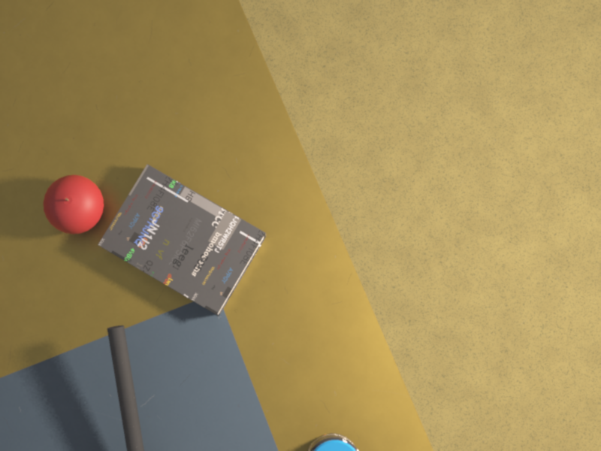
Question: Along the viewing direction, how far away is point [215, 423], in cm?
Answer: Around 150 cm.

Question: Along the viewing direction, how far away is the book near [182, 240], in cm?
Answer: Around 150 cm.

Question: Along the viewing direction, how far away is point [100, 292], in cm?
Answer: Around 153 cm.

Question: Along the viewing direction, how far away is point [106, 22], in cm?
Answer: Around 158 cm.

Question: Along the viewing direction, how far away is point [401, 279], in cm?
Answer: Around 234 cm.

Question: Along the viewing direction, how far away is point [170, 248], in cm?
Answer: Around 150 cm.

